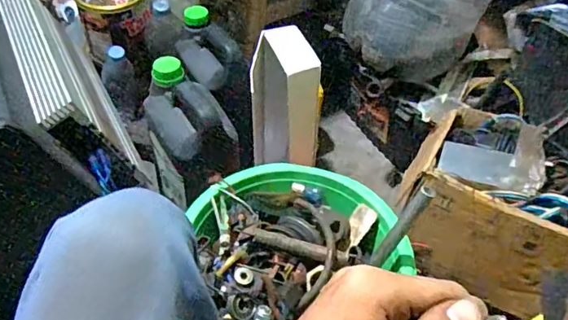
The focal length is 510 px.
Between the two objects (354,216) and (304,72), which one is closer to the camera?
(354,216)

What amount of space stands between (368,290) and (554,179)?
2.294 ft

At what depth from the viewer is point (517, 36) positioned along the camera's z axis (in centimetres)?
92.9

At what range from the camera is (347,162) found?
1139mm

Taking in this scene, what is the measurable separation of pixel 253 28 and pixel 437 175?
1.410ft

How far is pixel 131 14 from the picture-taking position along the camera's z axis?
38.45 inches

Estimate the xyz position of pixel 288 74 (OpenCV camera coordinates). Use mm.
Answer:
(7, -134, 798)

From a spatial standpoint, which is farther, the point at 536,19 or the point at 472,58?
the point at 472,58

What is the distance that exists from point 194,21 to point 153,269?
652mm

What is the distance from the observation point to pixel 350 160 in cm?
113.6

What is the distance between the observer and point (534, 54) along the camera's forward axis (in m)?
0.908

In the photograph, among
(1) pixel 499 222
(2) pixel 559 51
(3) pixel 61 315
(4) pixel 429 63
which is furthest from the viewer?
(4) pixel 429 63

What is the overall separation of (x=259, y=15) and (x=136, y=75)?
293 mm

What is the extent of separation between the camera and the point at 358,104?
1.083 m

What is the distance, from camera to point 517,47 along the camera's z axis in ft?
3.058

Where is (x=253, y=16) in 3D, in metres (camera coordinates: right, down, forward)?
(-0.056, -0.265, 0.931)

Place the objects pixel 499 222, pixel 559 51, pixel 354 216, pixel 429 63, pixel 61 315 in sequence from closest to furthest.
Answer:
pixel 61 315
pixel 354 216
pixel 499 222
pixel 559 51
pixel 429 63

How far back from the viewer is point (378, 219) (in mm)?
631

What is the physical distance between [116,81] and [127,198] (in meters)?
0.707

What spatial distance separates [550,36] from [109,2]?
0.806 metres

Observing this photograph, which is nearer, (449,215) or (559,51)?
(449,215)

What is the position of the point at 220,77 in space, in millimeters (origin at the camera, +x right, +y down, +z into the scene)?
(-108, -139, 847)

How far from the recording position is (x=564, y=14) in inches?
32.84
